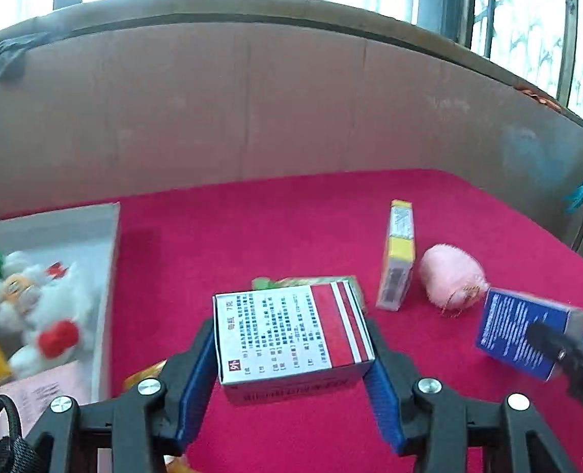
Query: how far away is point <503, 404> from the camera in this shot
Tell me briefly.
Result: Measured from the camera, point <503, 404> is 62 mm away.
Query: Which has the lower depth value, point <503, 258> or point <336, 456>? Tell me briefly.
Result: Weighing point <503, 258> against point <336, 456> for camera distance, the nearer is point <336, 456>.
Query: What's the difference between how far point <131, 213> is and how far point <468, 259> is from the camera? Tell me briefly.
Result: The depth of point <131, 213> exceeds that of point <468, 259> by 117 mm.
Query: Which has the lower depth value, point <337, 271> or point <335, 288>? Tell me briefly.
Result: Of point <337, 271> and point <335, 288>, the lower depth value goes to point <335, 288>.
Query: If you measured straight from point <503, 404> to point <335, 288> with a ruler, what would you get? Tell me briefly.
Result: Point <335, 288> lies at a distance from point <503, 404> of about 68 mm.
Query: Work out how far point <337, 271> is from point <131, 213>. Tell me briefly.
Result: The distance of point <337, 271> from point <131, 213> is about 278 mm.
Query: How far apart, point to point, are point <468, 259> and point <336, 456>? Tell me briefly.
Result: The segment joining point <468, 259> and point <336, 456> has a length of 210 mm.
